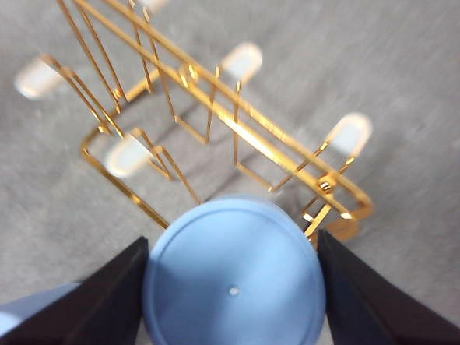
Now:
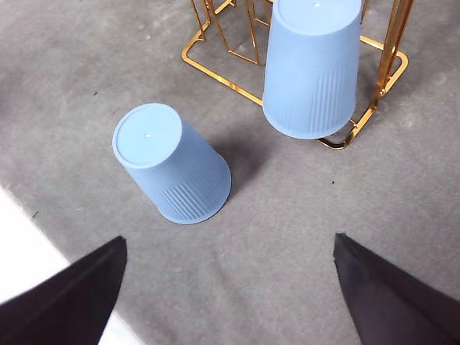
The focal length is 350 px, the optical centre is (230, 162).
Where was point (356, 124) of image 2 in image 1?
hidden
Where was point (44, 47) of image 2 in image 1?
out of view
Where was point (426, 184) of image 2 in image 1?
out of view
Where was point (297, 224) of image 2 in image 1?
out of view
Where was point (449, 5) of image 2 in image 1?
[379, 136]
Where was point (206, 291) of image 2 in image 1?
out of view
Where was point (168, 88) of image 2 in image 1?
[59, 193]
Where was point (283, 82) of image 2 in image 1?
hidden
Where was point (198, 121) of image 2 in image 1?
[93, 246]
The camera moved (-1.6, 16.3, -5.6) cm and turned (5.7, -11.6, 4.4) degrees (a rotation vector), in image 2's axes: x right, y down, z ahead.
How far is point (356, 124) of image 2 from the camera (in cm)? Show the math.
Same point in image 1: hidden, so can't triangulate
Depth by eye ≈ 34.4 cm
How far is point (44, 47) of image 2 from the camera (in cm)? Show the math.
Same point in image 1: out of view, so can't triangulate
Depth by eye ≈ 49.0 cm
